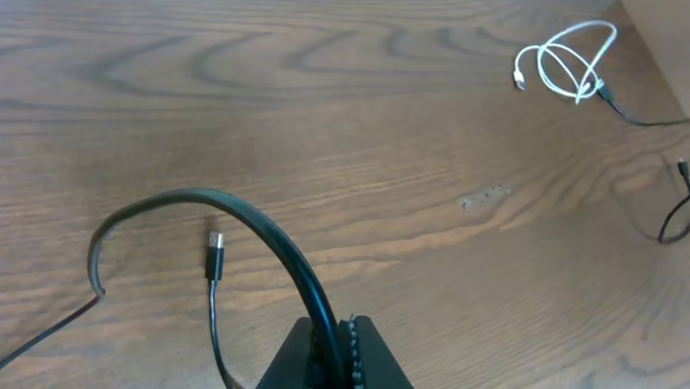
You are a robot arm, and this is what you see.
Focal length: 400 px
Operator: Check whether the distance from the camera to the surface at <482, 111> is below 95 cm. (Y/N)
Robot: Y
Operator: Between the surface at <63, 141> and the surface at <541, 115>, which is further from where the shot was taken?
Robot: surface at <541, 115>
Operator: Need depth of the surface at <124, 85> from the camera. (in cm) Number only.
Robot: 37.1
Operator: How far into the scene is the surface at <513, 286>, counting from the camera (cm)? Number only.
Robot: 45.2
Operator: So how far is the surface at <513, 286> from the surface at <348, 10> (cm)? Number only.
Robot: 39.0
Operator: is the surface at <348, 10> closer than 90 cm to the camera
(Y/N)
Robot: Y
